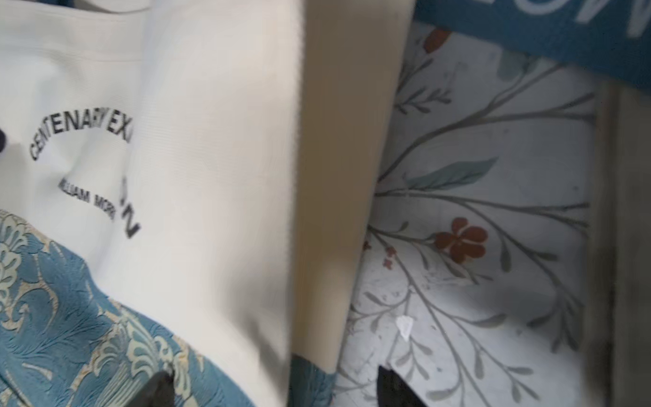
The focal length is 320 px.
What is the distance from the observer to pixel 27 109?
19.8cm

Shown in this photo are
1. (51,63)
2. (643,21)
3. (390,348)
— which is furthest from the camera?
(51,63)

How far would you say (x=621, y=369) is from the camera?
11.3 cm

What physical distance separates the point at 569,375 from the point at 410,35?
4.82 inches

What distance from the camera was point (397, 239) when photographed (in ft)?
0.44

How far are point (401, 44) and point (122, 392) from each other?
0.817 feet

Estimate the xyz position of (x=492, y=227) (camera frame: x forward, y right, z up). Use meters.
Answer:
(0.122, 0.058, -0.008)

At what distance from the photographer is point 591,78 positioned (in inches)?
4.31

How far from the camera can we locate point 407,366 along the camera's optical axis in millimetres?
138

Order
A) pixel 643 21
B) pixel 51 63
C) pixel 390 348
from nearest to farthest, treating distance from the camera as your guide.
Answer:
pixel 643 21 → pixel 390 348 → pixel 51 63

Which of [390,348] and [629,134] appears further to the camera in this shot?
[390,348]

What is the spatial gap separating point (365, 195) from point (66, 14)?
0.696ft

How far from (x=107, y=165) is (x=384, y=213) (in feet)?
0.56

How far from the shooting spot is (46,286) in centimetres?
21.5

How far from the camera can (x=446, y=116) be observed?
0.12 meters

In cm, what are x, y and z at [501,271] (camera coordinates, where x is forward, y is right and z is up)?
(12.2, 6.1, -2.2)

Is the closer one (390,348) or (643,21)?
(643,21)

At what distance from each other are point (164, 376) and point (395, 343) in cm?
9.4

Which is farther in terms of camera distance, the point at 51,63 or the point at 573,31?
the point at 51,63

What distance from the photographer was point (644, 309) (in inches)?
4.31

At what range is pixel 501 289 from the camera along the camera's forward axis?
123mm

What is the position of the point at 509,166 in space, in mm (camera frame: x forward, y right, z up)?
(119, 61, 12)

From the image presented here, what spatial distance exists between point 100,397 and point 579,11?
300mm
